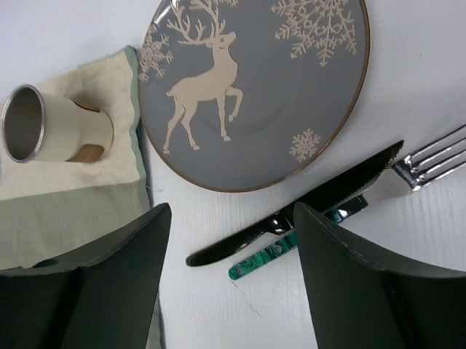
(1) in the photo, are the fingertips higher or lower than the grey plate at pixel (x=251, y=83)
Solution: Lower
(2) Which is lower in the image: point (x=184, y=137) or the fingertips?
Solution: The fingertips
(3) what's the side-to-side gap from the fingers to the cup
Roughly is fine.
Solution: Left 0.17 m
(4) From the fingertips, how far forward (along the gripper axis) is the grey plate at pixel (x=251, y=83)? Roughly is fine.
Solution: 0.14 m
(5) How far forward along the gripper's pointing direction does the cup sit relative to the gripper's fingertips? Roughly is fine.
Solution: 0.12 m
